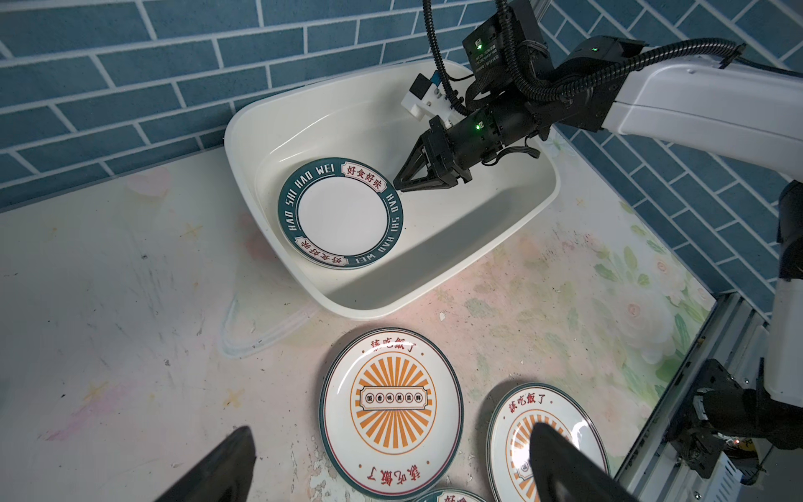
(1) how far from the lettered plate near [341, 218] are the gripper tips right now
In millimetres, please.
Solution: About 353 mm.
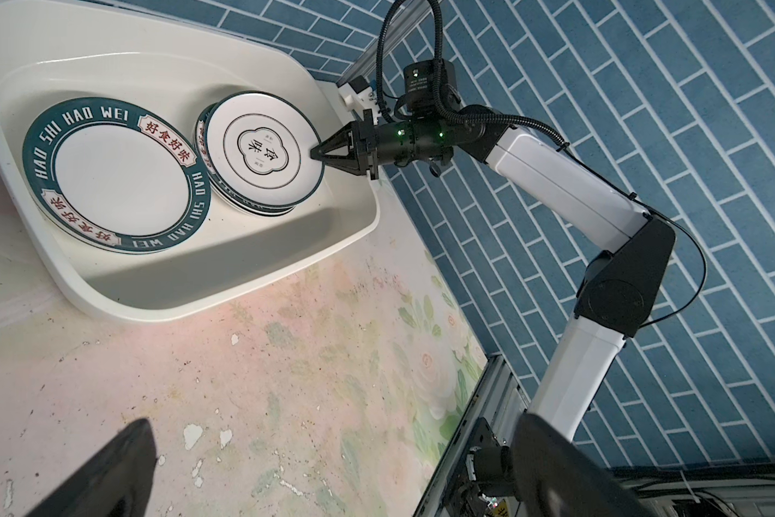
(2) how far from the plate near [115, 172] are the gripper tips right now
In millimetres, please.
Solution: About 389 mm.
